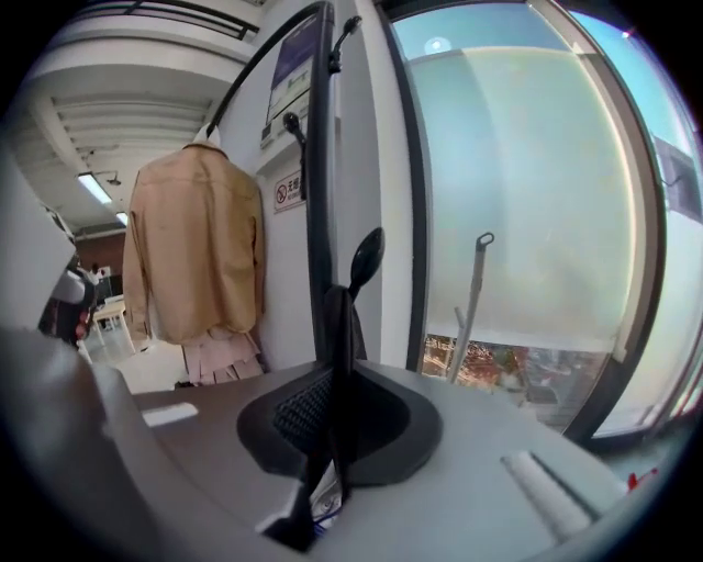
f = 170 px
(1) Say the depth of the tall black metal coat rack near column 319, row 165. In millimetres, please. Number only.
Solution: 115
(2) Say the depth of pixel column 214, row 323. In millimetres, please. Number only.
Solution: 535
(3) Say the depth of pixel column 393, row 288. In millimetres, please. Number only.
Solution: 376
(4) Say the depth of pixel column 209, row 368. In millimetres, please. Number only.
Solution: 559
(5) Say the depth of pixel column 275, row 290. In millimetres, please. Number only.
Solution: 612
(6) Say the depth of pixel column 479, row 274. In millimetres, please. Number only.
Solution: 285
